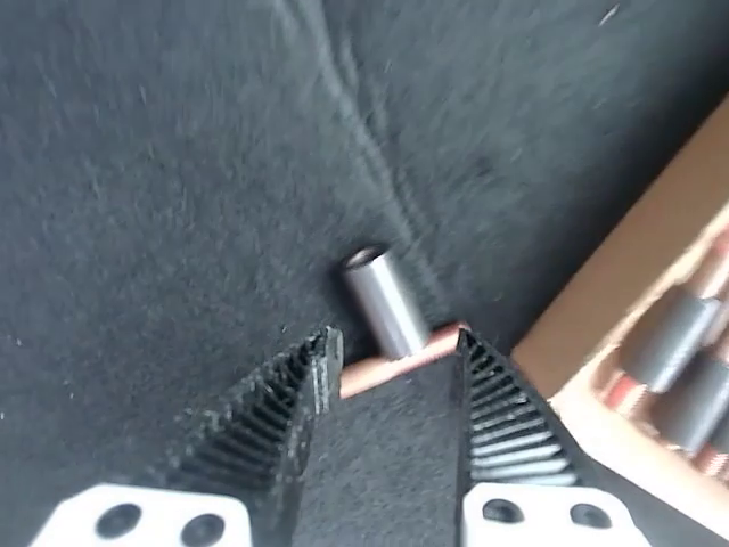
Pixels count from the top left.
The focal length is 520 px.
Quick one: depth of point x=475, y=402? No need to be exact. Looks like 102 millimetres.
Quick one: depth of point x=195, y=60? No need to be exact. Looks like 160 millimetres.
Quick one: depth of point x=239, y=294? No need to be exact. Looks like 181 millimetres.
